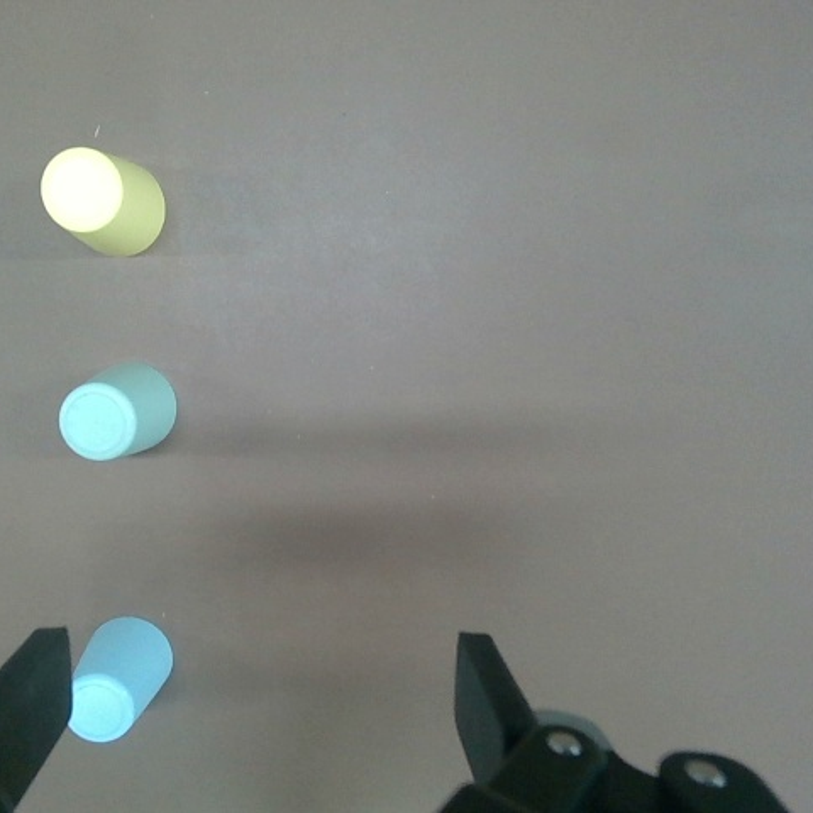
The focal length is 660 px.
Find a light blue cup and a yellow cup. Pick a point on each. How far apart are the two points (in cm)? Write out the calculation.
Light blue cup: at (116, 415), depth: about 46.1 cm
Yellow cup: at (104, 199), depth: about 44.1 cm
Gap across the image: about 14.7 cm
Depth gap = 46.1 - 44.1 = 2.0 cm
Total distance = sqrt(gap across the image^2 + depth gap^2) = sqrt(14.7^2 + 2.0^2) = 14.8 cm
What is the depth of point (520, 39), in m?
0.502
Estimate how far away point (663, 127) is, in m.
0.508
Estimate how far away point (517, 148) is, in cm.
51.3
